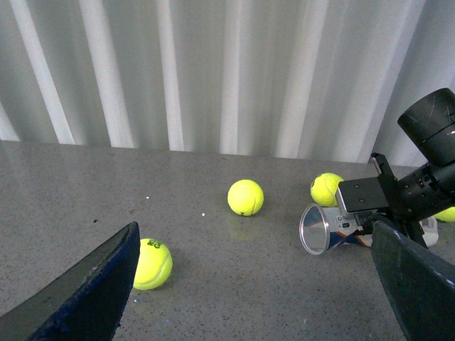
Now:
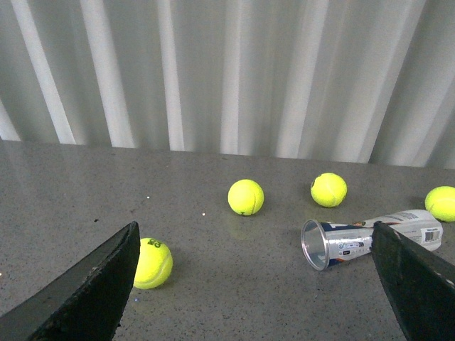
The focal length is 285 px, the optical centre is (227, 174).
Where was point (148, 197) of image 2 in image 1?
[147, 198]
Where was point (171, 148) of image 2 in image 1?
[171, 148]
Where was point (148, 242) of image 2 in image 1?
[148, 243]
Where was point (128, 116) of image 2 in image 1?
[127, 116]
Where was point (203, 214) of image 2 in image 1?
[203, 214]
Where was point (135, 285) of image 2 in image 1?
[135, 286]
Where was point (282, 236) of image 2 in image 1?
[282, 237]
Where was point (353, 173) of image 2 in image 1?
[353, 173]
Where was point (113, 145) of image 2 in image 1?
[112, 145]
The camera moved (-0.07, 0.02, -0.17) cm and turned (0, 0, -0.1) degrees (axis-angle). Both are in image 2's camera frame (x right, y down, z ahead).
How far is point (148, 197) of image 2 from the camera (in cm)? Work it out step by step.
In image 1: (147, 198)
Lens distortion: small
Without the rotation = (147, 198) rotated by (0, 0, 0.1) degrees = (147, 198)
Disparity in x = 147 − 148 = -1 px, too small to triangulate
Depth by eye ≈ 57.3 cm
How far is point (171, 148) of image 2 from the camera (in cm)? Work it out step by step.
In image 1: (171, 148)
Lens distortion: small
Without the rotation = (171, 148) rotated by (0, 0, 0.1) degrees = (171, 148)
Disparity in x = 171 − 171 = 0 px, too small to triangulate
Depth by eye ≈ 76.5 cm
